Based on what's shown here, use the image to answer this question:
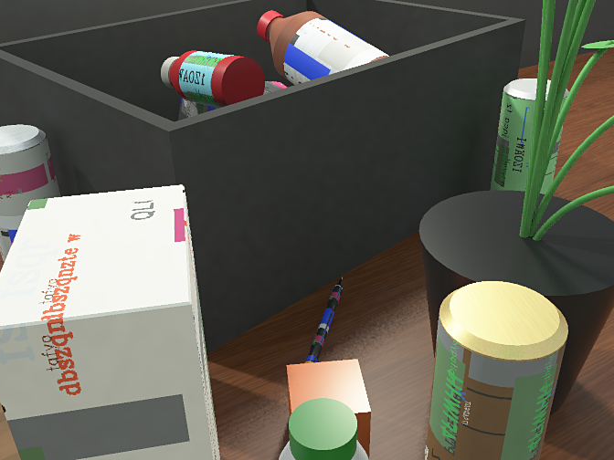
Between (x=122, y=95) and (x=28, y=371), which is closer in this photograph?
(x=28, y=371)

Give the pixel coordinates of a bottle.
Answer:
(213, 78)

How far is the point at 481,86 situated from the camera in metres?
0.59

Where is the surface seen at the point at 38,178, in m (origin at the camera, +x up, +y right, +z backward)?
(0.038, -0.198, -0.468)

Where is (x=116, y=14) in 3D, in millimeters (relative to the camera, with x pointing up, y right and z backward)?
(296, -261, -871)

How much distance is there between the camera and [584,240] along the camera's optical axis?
367 millimetres

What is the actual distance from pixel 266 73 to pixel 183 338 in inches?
24.08

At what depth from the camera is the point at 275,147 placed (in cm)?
42.9

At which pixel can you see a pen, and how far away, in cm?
(324, 323), 46.8 cm

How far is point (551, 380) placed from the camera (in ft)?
0.86

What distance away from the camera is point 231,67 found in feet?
1.68

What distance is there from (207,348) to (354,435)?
0.20m

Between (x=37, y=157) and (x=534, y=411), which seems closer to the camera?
(x=534, y=411)

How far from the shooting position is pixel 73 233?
0.25m

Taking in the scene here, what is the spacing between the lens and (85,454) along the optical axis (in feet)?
0.76

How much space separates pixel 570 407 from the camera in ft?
1.31

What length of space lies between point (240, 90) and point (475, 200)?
0.725 feet

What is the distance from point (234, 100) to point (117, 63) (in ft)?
0.61

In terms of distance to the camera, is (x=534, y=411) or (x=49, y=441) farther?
(x=534, y=411)
